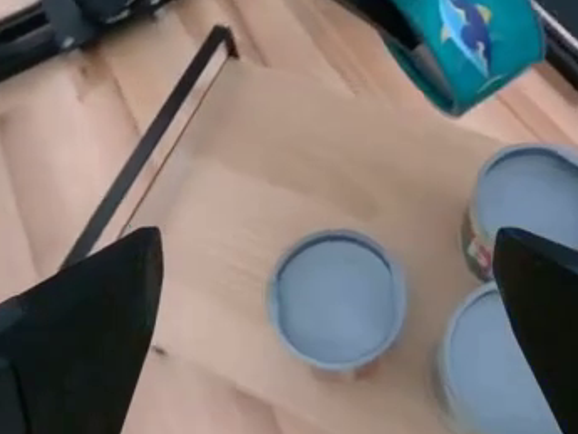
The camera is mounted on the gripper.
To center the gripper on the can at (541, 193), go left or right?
I'm going with right.
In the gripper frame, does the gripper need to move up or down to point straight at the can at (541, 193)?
It's down in the gripper's frame.
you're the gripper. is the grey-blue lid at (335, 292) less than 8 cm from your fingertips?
No.
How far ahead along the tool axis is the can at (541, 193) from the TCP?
Something like 14.6 cm.
